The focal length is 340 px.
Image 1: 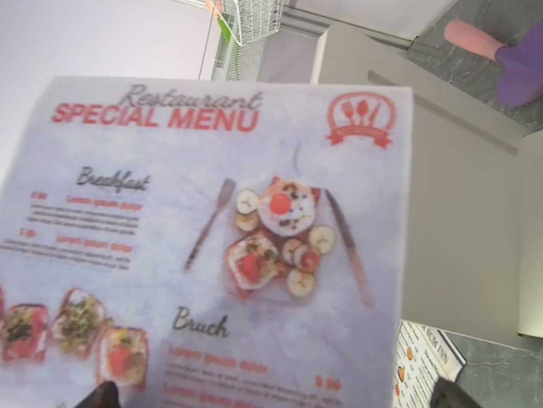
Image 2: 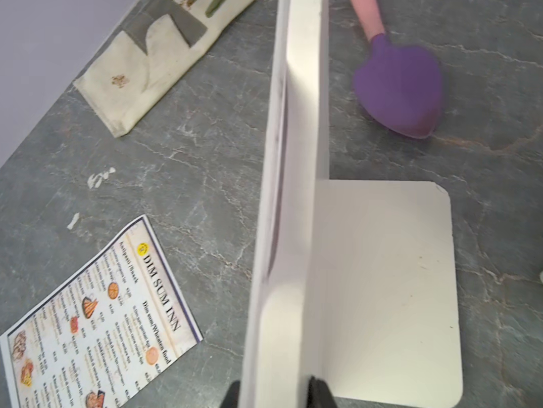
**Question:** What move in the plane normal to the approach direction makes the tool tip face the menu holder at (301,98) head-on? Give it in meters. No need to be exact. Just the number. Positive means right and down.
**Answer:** 0.01, -0.07

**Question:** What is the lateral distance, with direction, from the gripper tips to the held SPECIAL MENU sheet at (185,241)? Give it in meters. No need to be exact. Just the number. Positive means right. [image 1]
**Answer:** -0.03

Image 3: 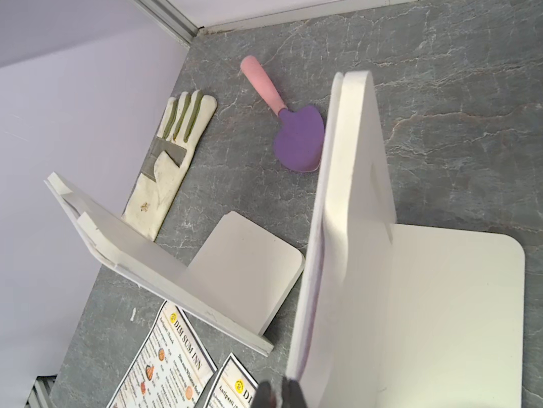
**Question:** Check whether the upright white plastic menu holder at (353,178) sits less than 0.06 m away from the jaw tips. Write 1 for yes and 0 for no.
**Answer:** 0

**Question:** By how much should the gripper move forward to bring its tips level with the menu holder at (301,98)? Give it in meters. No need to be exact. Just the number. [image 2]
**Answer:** 0.02

